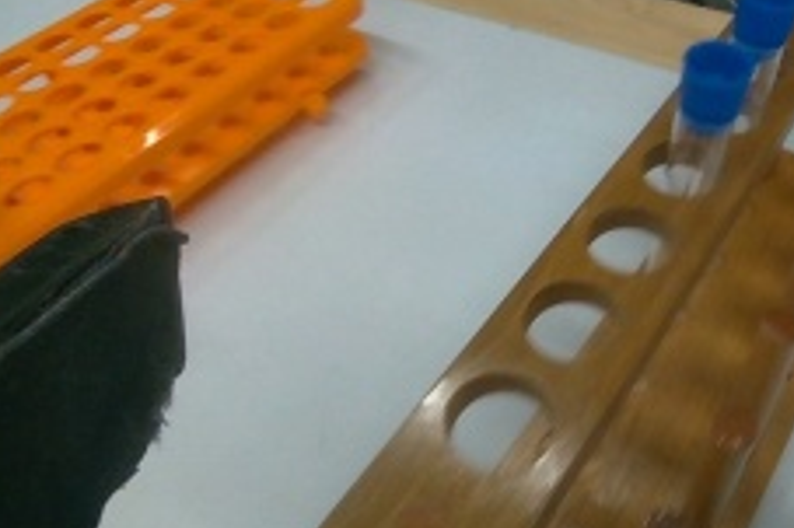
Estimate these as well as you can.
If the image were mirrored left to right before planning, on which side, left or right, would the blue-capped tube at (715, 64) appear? Left
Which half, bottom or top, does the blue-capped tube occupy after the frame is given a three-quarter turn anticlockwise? Bottom
